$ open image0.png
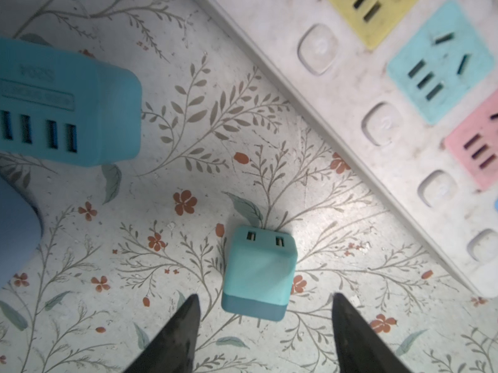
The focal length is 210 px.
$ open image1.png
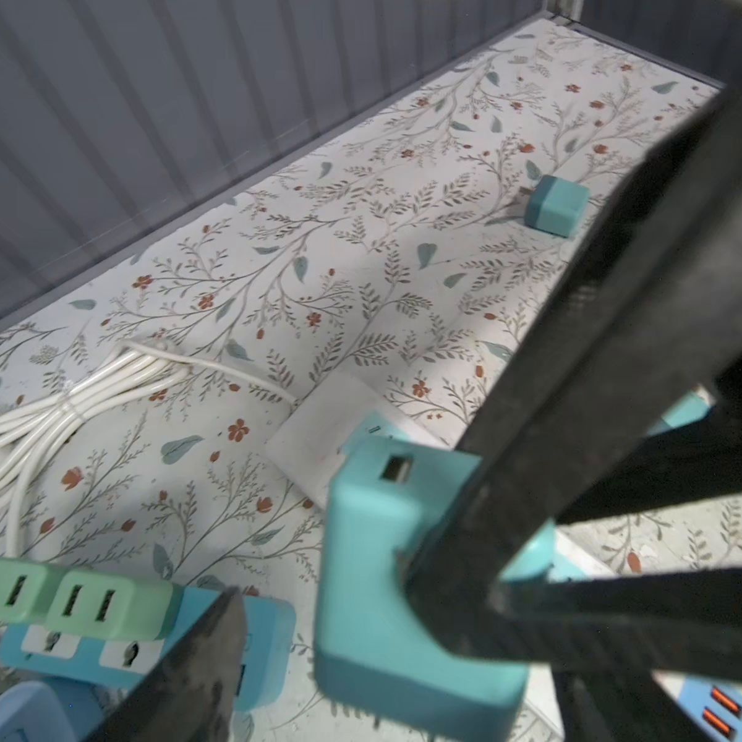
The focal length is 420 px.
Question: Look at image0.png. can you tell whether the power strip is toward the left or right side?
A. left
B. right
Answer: B

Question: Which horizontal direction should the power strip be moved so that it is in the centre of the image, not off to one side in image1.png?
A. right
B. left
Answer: A

